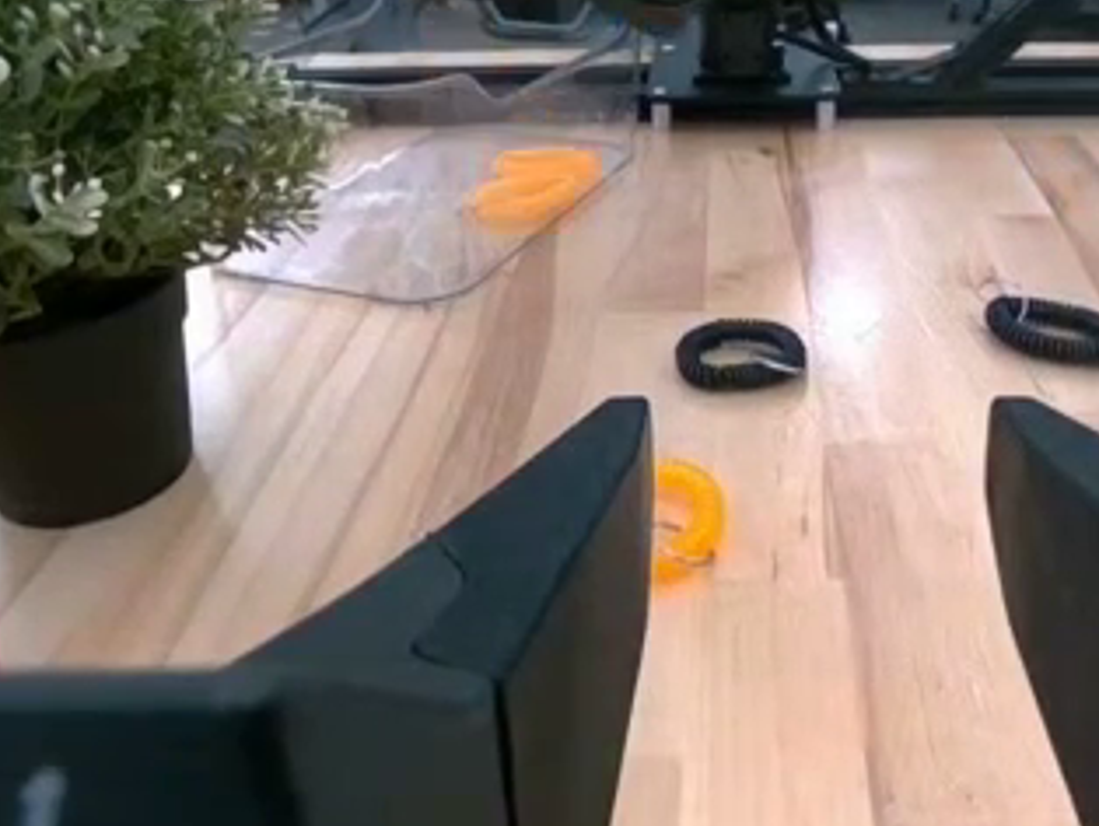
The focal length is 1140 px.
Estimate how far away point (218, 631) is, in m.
0.34
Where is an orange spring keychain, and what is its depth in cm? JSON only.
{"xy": [687, 491], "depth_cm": 39.6}
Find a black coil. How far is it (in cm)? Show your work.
Pixel: (764, 337)
Opposite edges: (677, 355), (806, 355)
Size in pixels = 806 − 677 = 129 px
Actual size ≈ 5.4 cm
Distance = focal length × actual size ÷ size in pixels = 1140 × 5.4 ÷ 129 = 47.7 cm
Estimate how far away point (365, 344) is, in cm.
49.7
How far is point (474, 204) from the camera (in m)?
0.64
